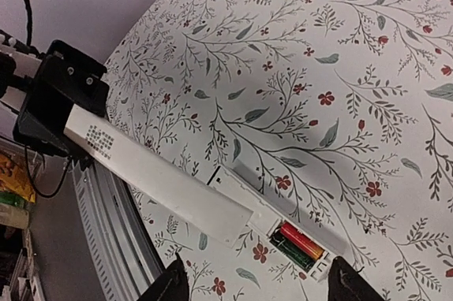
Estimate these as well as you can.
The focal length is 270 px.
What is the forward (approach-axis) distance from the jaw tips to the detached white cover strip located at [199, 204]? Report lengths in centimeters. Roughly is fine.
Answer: 6 centimeters
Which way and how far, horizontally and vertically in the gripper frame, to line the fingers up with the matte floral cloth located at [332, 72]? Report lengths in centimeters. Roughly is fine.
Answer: Right 8 centimeters, up 3 centimeters
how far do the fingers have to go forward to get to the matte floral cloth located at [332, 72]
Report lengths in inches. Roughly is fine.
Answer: 8 inches
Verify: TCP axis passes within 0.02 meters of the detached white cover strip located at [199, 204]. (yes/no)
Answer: No
